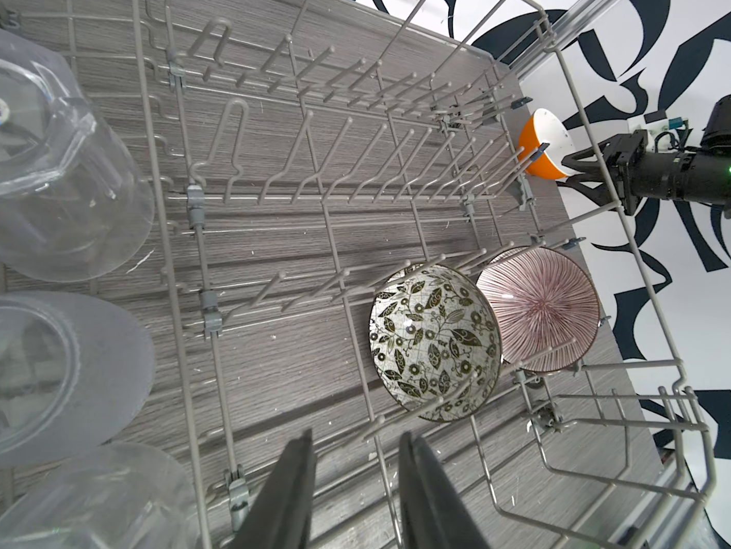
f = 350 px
Q: How far is the dish rack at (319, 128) beyond where the jaws currently end, along the gripper axis (centimeters)?
A: 34.2 centimetres
Q: the move, not forward, that aims the claw at the dish rack (centimeters)?
A: left by 3.5 centimetres; up by 3.9 centimetres
